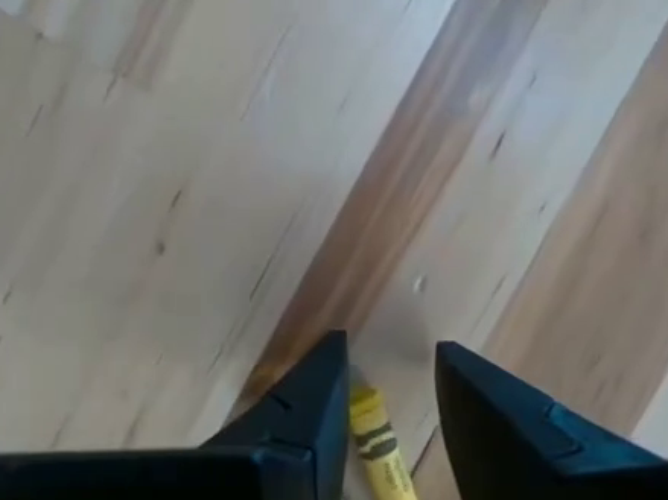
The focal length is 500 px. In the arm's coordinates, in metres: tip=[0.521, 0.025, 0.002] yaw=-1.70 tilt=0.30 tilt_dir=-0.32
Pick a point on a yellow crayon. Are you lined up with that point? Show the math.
Yellow crayon: at (382, 453)
Where the gripper would land: (399, 355)
Offset right in the picture: about -0.003 m
Offset up in the picture: about -0.022 m
Picture right, in the arm's axes = (cos(yaw), sin(yaw)) = (cos(-1.70), sin(-1.70)) = (-0.129, -0.992)
Picture up, in the arm's axes = (-sin(yaw), cos(yaw)) = (0.992, -0.129)
Move = offset right * picture right + offset up * picture up = -0.003 * (-0.129, -0.992) + (-0.022) * (0.992, -0.129) = (-0.021, 0.006) m
Target = tip + move = (0.521, 0.025) + (-0.021, 0.006) = (0.500, 0.031) m
Distance to move = sqrt((-0.021)^2 + 0.006^2) = 0.022 m
Lined up (within 0.02 m)? 0.022 >= 0.02, so no
